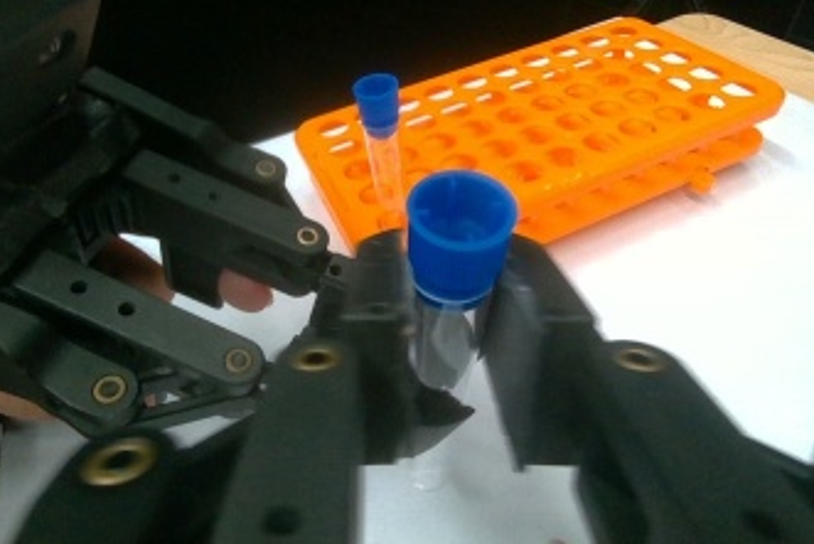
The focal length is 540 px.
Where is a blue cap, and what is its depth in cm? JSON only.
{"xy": [377, 87], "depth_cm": 19.1}
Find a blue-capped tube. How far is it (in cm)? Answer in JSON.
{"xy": [461, 203], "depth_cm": 7.2}
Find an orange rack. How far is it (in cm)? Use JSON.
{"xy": [601, 119], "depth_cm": 27.7}
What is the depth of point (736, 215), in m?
0.284
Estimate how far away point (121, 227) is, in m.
0.147
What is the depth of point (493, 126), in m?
0.285
